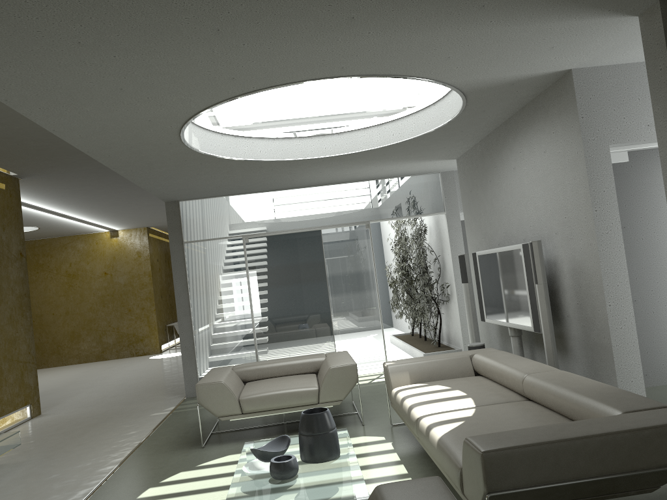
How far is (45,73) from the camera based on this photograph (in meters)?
3.25

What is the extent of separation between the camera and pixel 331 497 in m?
3.10

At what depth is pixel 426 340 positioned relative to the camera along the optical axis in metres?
9.94

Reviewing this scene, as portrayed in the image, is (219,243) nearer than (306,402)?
No

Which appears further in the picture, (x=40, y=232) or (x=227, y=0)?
(x=40, y=232)

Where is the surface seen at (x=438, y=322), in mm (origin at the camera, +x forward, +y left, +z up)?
(9444, -1720, -1187)

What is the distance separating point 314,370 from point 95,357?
10638 millimetres

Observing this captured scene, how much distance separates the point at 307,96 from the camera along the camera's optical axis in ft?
16.5

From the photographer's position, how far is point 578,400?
3.09m

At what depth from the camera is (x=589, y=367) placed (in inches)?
180

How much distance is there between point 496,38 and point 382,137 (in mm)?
2631

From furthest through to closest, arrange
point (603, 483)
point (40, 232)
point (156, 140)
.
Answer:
point (40, 232) > point (156, 140) > point (603, 483)

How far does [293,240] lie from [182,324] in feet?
6.27

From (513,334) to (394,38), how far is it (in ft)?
11.0

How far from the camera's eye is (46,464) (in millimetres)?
5268

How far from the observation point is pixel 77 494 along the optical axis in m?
4.30

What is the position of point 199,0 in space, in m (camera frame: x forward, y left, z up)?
(2.65, 0.61, 1.14)

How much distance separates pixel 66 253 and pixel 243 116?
1127 centimetres

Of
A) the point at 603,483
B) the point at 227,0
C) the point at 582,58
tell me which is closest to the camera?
the point at 603,483

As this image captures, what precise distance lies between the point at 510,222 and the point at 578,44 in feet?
7.57

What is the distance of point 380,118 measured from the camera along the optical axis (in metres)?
6.07

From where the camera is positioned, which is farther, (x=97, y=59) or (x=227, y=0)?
(x=97, y=59)

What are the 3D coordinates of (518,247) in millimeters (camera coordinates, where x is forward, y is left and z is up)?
(5139, -1643, 26)
